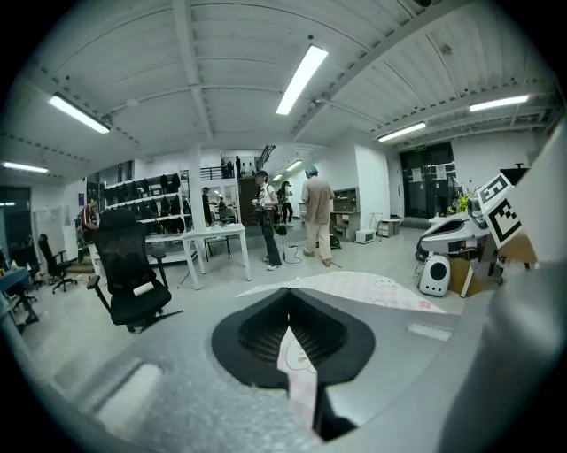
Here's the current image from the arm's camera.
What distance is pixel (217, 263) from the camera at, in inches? 95.0 in.
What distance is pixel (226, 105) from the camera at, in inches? 71.7 in.
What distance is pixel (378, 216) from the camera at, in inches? 130.1 in.
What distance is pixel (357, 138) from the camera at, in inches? 113.8 in.
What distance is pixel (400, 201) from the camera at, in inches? 154.8 in.
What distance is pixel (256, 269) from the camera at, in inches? 84.2 in.
